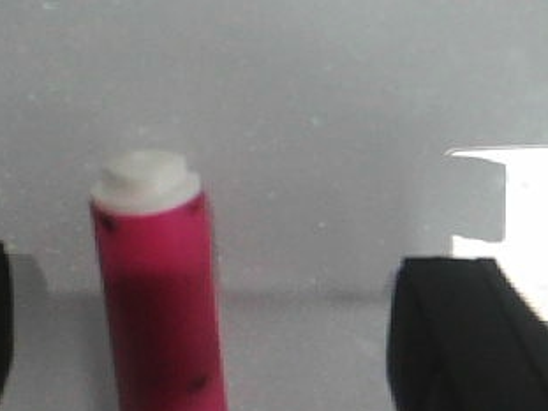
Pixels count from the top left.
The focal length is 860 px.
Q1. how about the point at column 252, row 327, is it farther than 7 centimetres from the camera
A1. yes

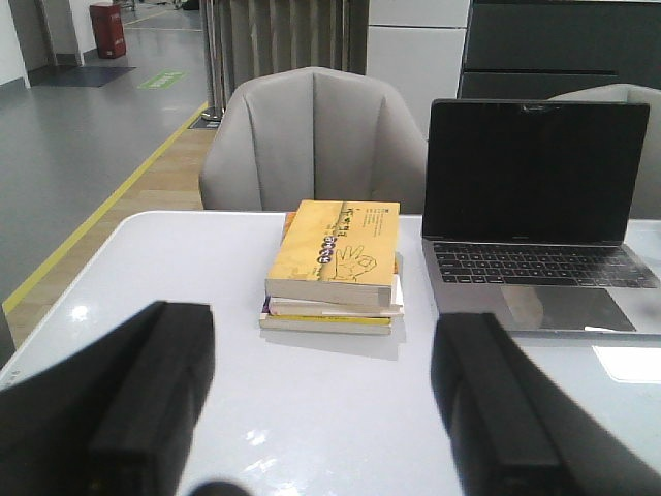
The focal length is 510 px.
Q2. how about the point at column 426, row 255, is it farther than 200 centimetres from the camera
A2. no

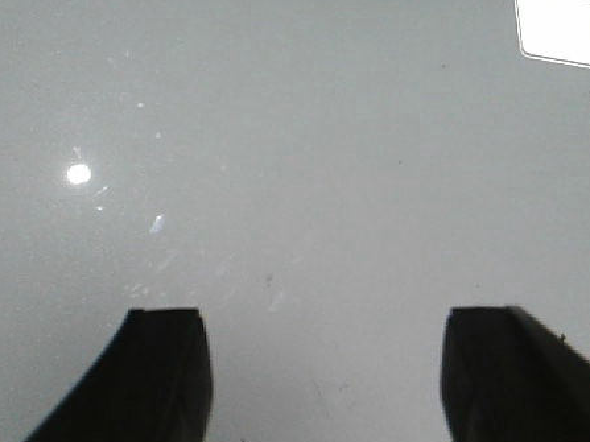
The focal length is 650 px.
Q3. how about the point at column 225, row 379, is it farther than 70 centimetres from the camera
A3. no

